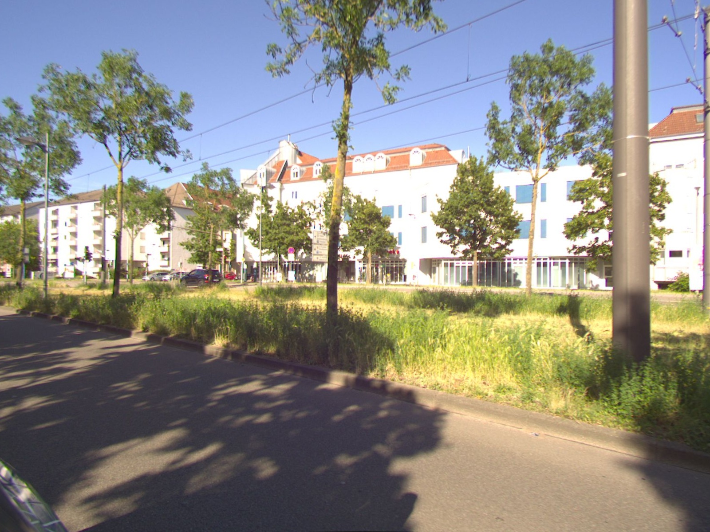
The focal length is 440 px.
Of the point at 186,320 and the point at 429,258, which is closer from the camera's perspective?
the point at 186,320

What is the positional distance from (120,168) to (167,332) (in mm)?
6621

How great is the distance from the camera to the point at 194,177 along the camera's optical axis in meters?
27.2

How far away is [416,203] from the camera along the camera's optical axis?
1973 inches

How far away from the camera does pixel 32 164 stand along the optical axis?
67.6 feet

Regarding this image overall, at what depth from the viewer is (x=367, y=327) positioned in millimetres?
7585

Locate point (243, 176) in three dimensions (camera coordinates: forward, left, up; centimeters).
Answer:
(6603, 1647, 1286)

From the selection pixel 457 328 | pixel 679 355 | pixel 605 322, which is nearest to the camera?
pixel 457 328

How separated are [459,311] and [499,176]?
3206 cm

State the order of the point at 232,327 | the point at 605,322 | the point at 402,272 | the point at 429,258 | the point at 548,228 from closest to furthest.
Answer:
the point at 232,327 → the point at 605,322 → the point at 548,228 → the point at 429,258 → the point at 402,272

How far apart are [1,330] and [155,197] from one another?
22930 mm

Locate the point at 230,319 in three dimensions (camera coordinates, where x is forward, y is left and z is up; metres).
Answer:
(8.93, 2.49, -1.05)

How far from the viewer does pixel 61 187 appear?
1960cm

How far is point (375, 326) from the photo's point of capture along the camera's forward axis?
278 inches

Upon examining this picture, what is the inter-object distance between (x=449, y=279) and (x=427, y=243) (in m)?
4.47

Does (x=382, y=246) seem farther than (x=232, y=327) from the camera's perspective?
Yes

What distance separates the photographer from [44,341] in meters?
9.68

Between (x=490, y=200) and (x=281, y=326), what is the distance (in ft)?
88.9

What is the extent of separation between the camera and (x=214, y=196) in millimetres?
27966

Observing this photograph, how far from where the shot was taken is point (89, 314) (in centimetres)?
1204

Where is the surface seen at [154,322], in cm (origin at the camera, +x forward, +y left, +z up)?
(984, 438, -121)

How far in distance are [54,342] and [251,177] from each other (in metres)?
59.2
